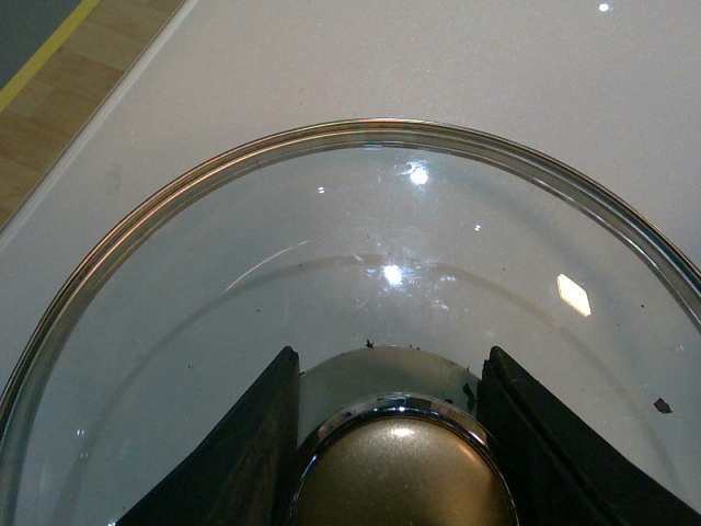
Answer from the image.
For this photo, is the surface at x=71, y=306 or the surface at x=317, y=432 closer to the camera?
=> The surface at x=317, y=432
Using depth, how far is the surface at x=150, y=373 from the surface at x=226, y=247?
=> 5.6cm
how far away is the surface at x=648, y=26 from the camera in this shot
=> 24.3cm
What's the distance to the surface at x=446, y=427 from the camera position?
=> 7.8cm
